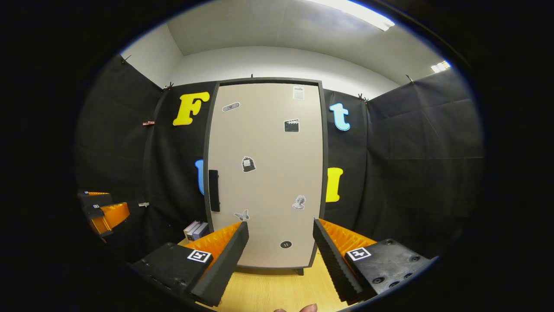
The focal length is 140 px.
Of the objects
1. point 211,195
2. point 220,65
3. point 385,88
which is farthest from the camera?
point 385,88

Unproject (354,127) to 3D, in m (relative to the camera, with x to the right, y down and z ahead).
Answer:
(0.608, -0.293, 0.968)

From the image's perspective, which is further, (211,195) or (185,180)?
(185,180)

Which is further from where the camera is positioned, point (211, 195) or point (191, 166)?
point (191, 166)

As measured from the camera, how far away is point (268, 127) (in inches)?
14.90

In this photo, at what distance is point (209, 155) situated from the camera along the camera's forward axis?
0.35 metres

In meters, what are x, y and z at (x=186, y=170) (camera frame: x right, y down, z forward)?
(-0.642, 0.091, 0.819)

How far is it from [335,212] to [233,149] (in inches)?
38.10

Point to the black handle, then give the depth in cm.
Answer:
(213, 190), 35.0 cm

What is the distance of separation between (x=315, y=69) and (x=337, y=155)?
0.97 metres

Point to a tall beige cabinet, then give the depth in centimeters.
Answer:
(266,173), 37.3 centimeters

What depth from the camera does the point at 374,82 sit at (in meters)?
1.07

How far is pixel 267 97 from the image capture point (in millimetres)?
384

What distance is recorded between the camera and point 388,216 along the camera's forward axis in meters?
0.63

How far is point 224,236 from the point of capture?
106mm

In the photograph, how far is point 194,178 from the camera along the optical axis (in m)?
0.84

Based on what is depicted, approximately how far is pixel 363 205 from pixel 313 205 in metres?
0.83

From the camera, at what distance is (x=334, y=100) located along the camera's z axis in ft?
3.18

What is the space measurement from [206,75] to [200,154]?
0.78 m
